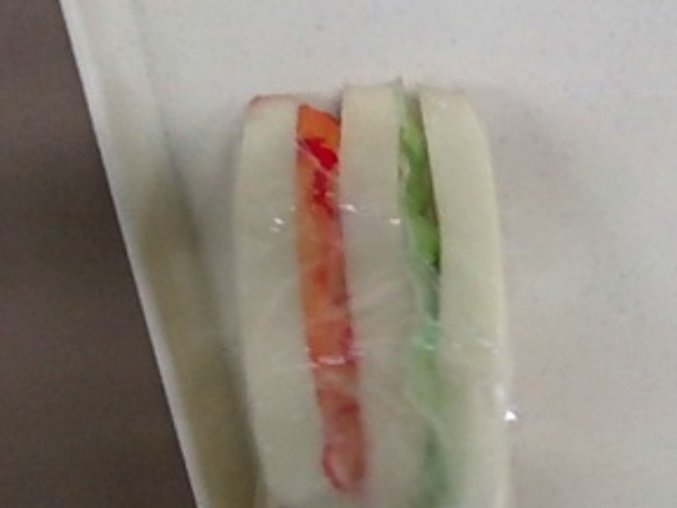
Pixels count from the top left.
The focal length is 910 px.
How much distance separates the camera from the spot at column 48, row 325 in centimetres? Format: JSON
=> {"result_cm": 22.3}
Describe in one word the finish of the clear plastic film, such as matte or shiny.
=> Shiny
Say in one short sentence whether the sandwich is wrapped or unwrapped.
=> The sandwich is wrapped in clear plastic.
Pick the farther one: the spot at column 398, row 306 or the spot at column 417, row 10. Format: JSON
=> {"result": "spot at column 417, row 10"}
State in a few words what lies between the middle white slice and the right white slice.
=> A green filling
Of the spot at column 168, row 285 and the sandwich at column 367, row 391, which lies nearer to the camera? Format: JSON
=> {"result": "sandwich at column 367, row 391"}
